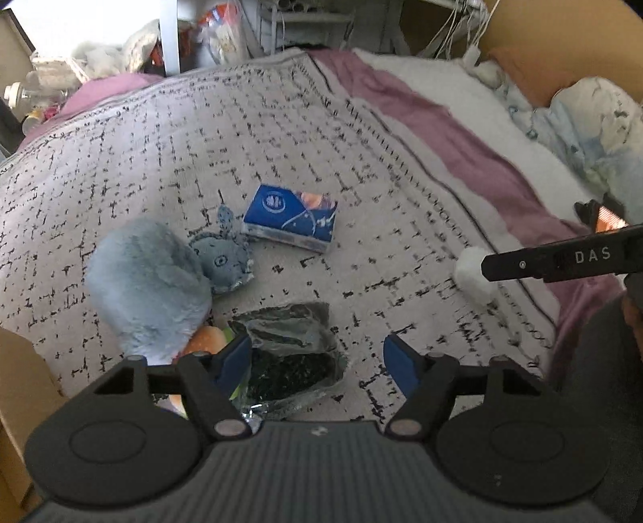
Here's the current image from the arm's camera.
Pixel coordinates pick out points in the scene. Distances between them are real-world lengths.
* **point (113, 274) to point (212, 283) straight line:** 8 centimetres
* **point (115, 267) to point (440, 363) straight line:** 16 centimetres
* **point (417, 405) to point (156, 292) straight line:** 14 centimetres
